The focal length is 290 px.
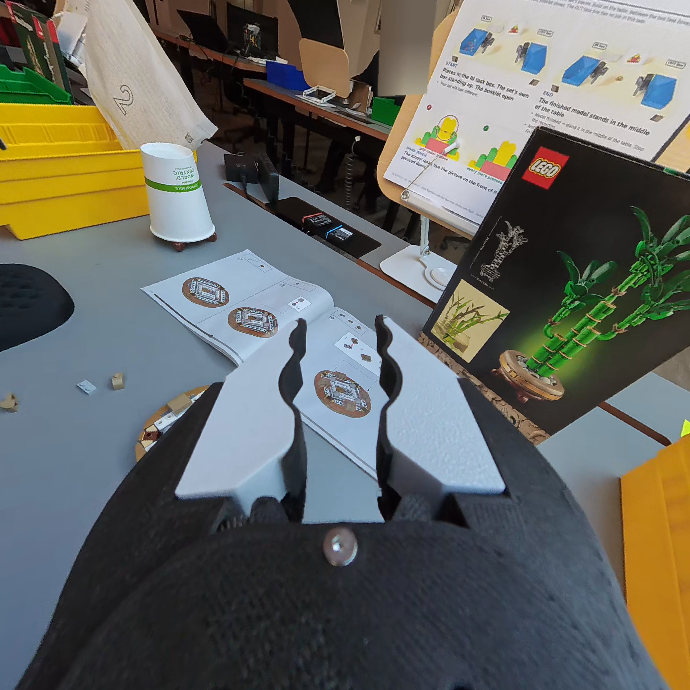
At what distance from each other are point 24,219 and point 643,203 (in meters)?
0.665

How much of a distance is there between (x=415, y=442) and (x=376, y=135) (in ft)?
6.289

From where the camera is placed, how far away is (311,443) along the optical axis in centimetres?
28.7

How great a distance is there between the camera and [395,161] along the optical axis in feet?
1.429

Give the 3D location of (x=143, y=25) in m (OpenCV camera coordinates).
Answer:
(-0.289, -0.459, 0.416)

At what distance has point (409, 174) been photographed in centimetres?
42.9

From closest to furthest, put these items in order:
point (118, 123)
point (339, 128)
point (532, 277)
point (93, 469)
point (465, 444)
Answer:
point (465, 444), point (93, 469), point (532, 277), point (118, 123), point (339, 128)

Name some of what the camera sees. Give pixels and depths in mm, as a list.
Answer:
- open instruction booklet (239,298): 405 mm
- instruction sheet stand (541,97): 344 mm
- upside-down white paper cup (177,194): 402 mm

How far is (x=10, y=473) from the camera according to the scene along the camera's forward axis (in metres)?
0.221

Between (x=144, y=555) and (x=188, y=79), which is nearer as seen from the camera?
(x=144, y=555)

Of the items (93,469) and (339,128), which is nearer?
(93,469)

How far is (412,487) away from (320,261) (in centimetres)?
49.1

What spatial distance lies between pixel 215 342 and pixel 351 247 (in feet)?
1.139

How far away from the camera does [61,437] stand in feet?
0.803

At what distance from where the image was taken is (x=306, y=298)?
410mm

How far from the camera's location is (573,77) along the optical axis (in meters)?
0.327

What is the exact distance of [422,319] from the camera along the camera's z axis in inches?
18.27

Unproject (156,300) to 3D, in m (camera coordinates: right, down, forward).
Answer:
(-0.242, -0.056, 0.371)
